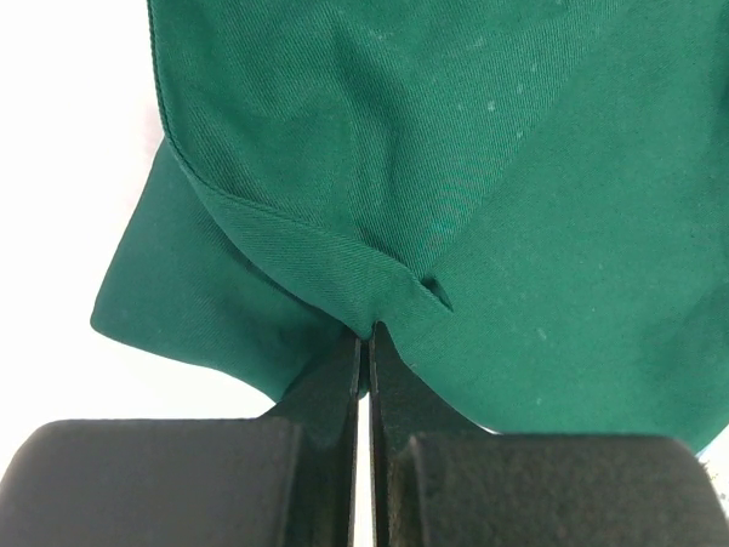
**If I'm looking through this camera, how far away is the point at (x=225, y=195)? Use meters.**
0.123 meters.

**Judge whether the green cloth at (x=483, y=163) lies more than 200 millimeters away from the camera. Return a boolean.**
False

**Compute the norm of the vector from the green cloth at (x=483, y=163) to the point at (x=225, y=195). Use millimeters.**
77 millimeters.

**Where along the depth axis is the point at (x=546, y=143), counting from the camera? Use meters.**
0.158 meters.

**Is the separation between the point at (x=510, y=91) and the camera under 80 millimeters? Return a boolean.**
False

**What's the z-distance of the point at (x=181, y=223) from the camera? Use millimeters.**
134 millimeters.

